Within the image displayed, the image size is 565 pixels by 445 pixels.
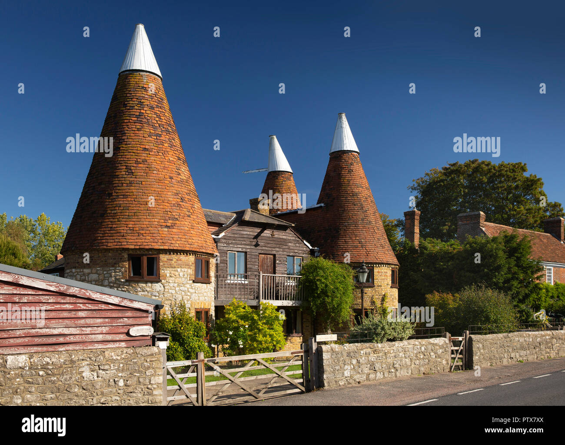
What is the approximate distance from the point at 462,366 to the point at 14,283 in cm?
1518

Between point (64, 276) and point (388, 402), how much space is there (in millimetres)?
15627

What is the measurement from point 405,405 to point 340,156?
1945 centimetres

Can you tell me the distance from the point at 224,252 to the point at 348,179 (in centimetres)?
882

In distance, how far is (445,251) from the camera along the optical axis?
113ft

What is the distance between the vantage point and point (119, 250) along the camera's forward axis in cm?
1936

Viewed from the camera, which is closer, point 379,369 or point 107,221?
point 379,369

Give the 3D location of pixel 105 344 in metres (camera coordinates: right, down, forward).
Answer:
(-4.01, 2.77, 11.78)

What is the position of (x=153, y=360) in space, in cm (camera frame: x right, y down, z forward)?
(-292, 312, 1175)

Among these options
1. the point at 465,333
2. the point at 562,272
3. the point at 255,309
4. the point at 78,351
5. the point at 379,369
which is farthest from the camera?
the point at 562,272

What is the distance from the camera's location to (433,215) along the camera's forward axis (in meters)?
53.2

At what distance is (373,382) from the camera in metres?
15.5

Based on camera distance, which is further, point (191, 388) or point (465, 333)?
point (465, 333)

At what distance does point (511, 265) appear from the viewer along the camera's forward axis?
31.2 m

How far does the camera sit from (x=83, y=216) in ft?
67.2

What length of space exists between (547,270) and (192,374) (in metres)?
35.1

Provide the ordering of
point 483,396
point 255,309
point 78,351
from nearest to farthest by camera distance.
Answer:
point 78,351, point 483,396, point 255,309

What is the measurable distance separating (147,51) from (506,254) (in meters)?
23.3

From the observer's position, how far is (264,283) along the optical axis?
2483 centimetres

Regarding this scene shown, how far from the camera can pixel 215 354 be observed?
2097 centimetres

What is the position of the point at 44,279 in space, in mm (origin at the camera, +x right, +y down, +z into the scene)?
(-5046, 1205, 11008)

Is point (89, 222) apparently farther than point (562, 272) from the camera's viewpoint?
No

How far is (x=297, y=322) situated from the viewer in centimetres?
2695
